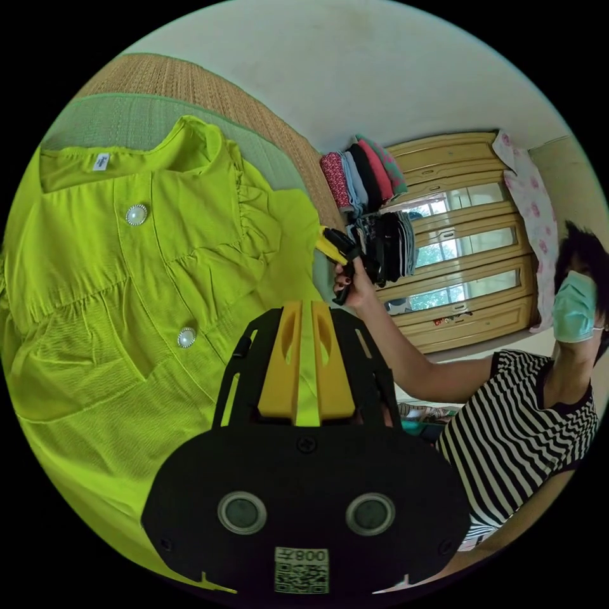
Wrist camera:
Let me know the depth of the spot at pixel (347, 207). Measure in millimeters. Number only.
935
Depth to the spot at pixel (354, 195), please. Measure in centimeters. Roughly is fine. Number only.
89
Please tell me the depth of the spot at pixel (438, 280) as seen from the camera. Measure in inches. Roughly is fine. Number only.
56
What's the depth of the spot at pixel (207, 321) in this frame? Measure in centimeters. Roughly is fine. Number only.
20
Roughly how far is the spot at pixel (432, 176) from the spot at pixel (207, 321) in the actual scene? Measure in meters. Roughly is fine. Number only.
1.76
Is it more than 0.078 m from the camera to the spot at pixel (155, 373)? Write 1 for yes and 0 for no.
1
